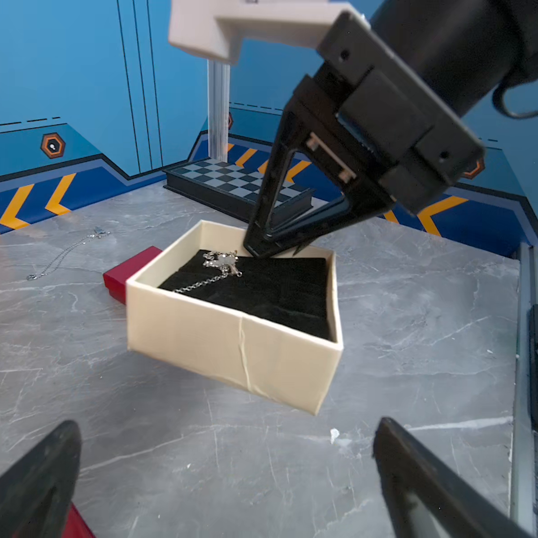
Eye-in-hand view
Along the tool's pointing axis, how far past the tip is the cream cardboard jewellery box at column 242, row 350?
It's 0.9 inches.
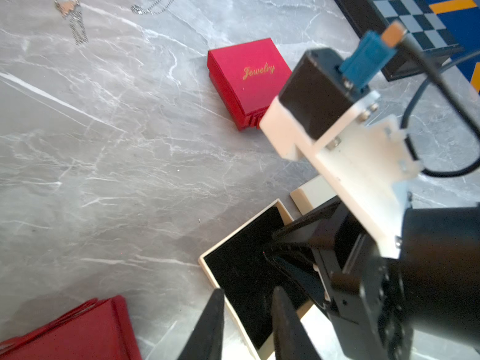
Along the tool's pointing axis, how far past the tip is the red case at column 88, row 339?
It's 0.4 inches.
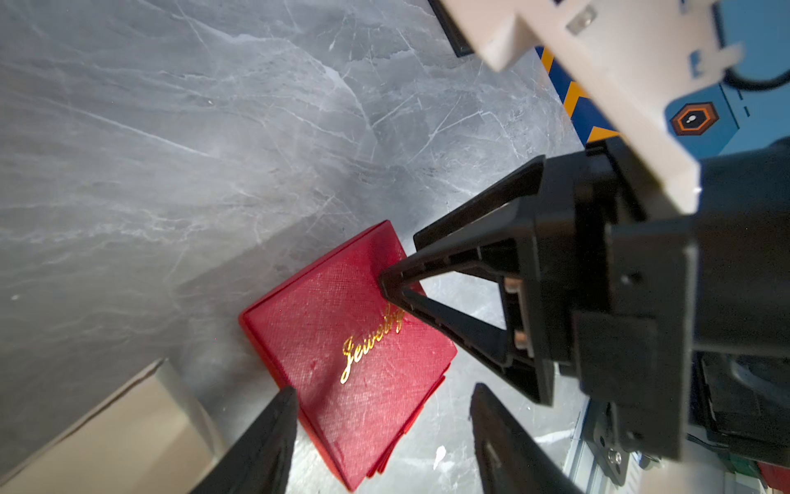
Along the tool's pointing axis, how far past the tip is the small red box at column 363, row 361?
It's 1.2 inches.
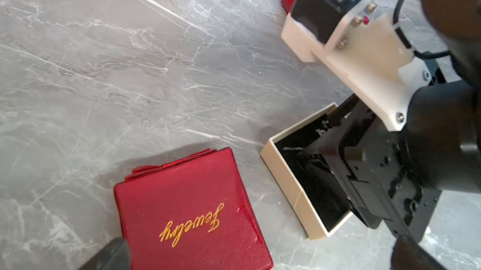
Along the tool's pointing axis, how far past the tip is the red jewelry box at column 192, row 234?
It's 2.3 inches.
